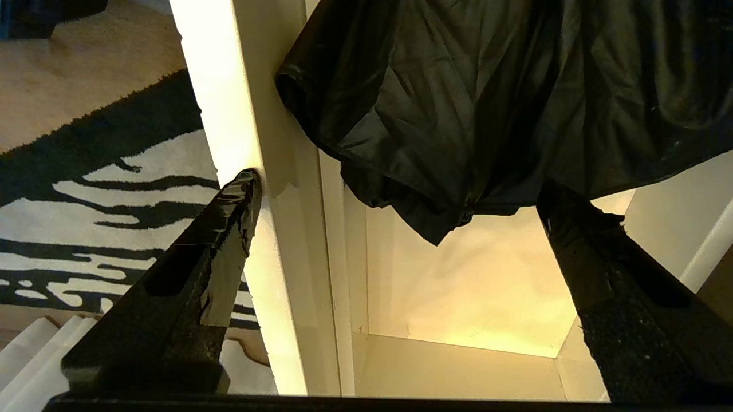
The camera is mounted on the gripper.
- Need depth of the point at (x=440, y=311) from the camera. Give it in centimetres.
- 33.8 cm
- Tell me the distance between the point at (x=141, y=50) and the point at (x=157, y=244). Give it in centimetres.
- 38.6 cm
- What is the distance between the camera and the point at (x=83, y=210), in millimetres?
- 712 mm
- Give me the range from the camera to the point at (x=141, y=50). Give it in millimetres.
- 520 mm
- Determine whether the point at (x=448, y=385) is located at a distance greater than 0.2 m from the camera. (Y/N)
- Y
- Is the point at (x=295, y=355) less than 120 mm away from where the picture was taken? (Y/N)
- N
